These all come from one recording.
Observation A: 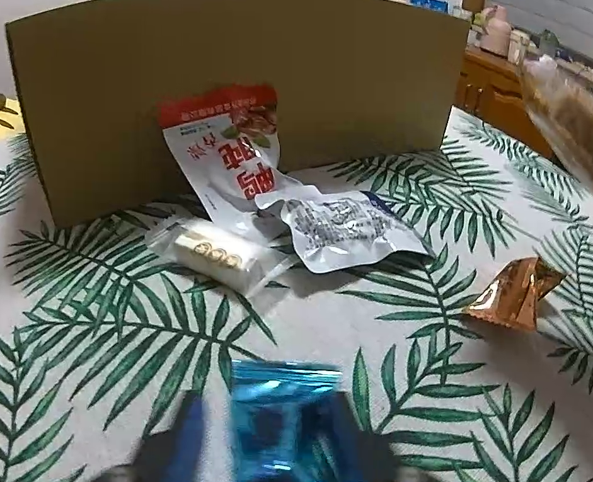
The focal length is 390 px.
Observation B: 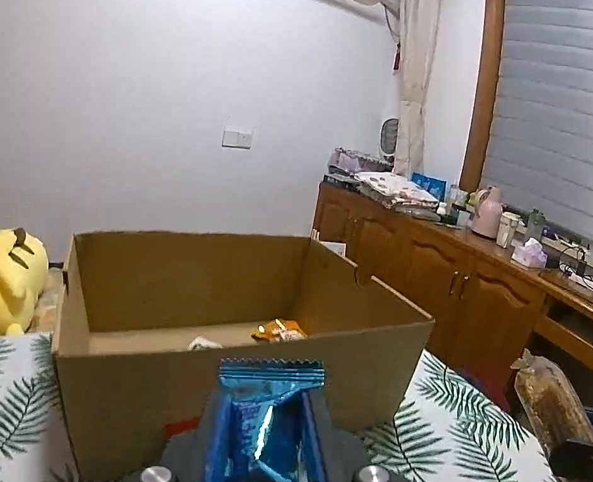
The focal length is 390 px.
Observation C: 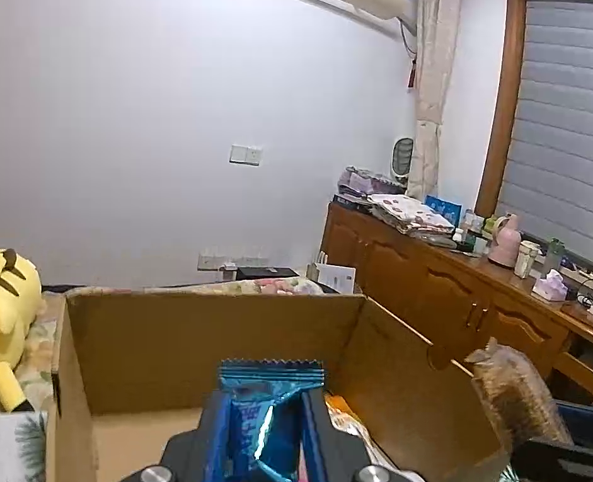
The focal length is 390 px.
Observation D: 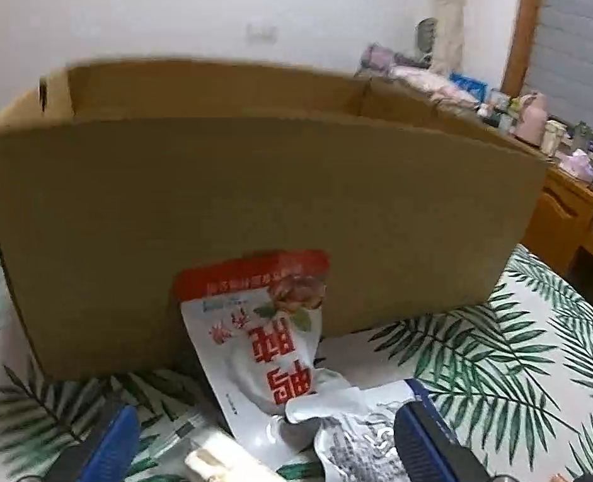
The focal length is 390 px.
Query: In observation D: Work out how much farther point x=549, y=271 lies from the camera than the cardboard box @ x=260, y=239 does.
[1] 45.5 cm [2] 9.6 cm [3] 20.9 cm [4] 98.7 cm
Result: [3] 20.9 cm
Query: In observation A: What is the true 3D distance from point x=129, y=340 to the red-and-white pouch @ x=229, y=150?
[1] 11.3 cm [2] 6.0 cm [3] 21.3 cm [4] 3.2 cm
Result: [1] 11.3 cm
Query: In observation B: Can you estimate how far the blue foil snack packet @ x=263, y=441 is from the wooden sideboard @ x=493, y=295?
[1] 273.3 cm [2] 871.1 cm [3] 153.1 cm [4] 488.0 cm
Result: [3] 153.1 cm
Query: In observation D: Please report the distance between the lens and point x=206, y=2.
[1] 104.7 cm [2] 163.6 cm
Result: [2] 163.6 cm
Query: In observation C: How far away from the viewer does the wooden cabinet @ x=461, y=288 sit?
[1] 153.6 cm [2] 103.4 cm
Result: [1] 153.6 cm
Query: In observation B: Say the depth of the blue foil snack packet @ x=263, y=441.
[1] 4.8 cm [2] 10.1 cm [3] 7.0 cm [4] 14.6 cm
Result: [2] 10.1 cm
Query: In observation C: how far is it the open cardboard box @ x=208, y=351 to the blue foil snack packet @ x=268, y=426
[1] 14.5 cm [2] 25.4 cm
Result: [2] 25.4 cm
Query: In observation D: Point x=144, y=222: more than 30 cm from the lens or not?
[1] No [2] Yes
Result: [1] No
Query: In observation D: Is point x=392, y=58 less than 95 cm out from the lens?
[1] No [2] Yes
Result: [1] No
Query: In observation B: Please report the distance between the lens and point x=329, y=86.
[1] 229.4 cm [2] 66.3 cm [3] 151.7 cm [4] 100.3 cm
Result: [1] 229.4 cm
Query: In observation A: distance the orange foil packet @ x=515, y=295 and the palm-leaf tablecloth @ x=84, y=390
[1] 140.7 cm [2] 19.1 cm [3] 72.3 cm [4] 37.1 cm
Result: [2] 19.1 cm
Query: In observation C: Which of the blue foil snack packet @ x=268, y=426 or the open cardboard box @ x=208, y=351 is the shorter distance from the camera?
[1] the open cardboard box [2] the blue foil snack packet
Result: [2] the blue foil snack packet
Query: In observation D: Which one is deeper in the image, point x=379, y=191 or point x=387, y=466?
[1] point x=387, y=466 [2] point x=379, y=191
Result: [2] point x=379, y=191
